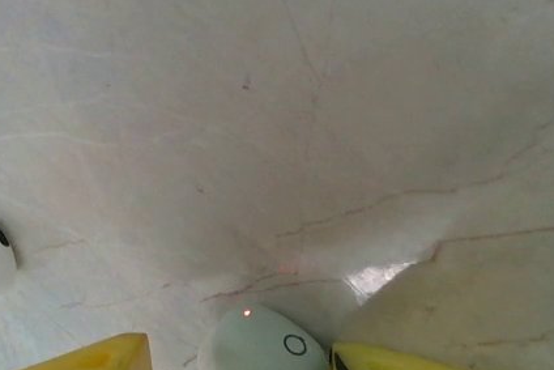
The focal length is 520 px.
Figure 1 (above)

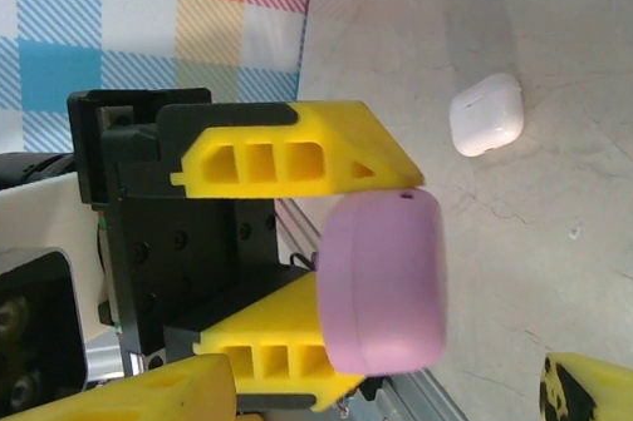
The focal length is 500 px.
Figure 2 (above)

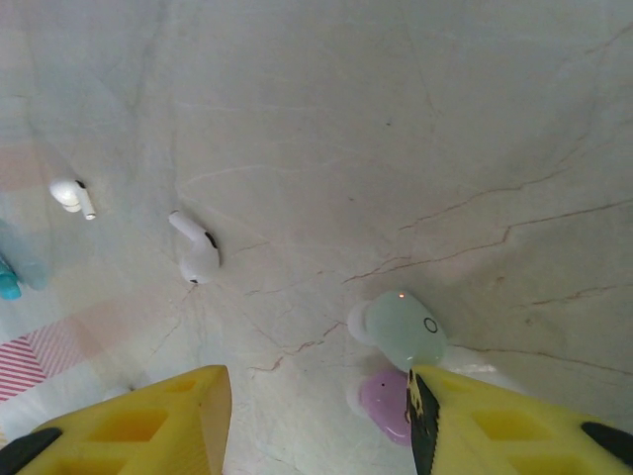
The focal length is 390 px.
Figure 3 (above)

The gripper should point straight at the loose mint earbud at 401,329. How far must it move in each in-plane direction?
right 2.1 cm, then up 0.8 cm

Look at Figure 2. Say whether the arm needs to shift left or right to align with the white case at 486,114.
right

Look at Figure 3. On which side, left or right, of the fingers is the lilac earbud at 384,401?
right

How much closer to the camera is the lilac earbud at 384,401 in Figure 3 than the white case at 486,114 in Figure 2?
20.0 cm

